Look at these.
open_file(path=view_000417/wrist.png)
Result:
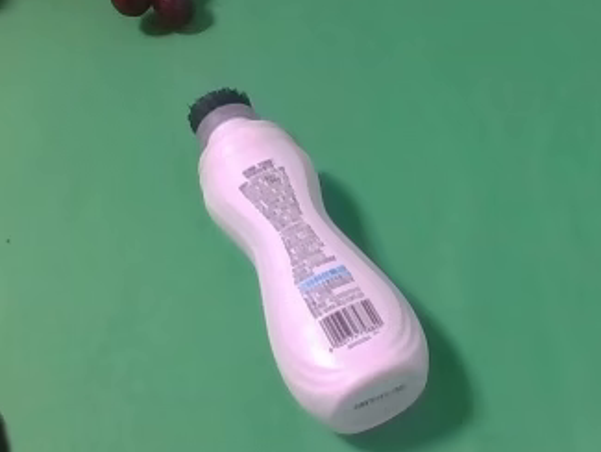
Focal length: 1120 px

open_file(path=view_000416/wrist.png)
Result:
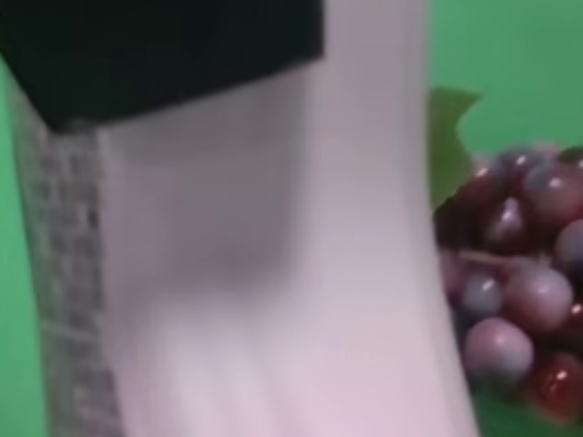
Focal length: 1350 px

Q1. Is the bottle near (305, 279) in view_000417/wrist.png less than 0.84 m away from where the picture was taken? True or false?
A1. True.

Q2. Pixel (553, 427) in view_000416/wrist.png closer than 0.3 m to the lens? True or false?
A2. False.

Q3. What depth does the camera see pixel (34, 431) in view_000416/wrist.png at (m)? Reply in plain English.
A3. Roughly 0.380 m from the viewpoint.

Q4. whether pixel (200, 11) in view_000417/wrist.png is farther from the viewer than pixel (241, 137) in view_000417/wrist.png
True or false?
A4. True.

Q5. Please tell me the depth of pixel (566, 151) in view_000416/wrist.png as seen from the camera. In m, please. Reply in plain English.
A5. Its depth is about 0.415 m.

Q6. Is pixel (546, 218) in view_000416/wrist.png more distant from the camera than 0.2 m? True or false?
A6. True.

